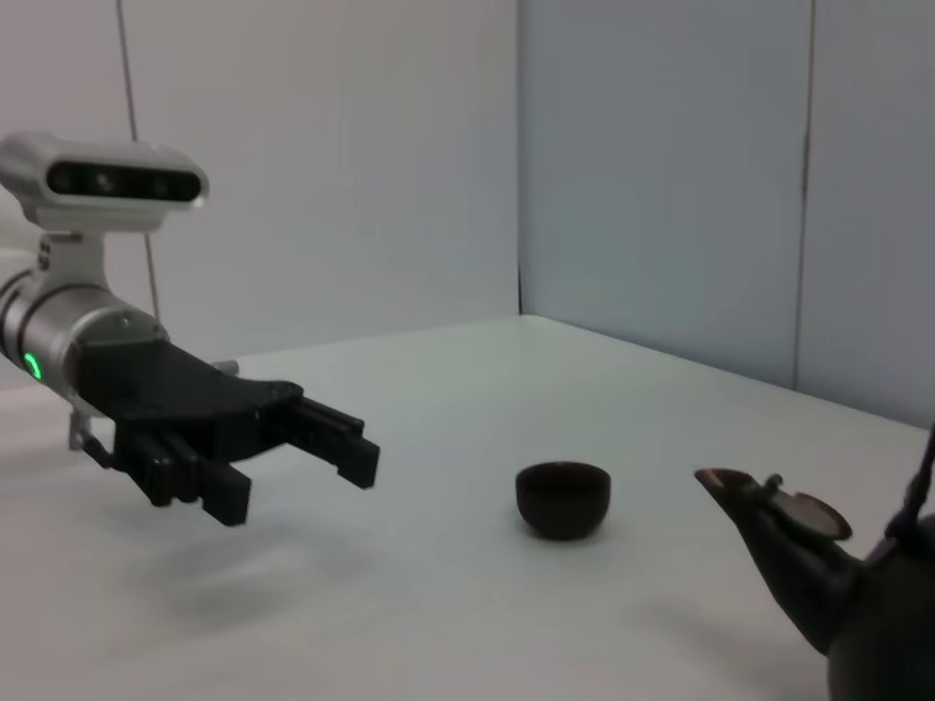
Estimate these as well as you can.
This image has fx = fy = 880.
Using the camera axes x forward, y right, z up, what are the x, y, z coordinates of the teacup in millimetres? (445, 44, -74)
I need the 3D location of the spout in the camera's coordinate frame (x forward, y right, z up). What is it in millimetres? (296, 99, -59)
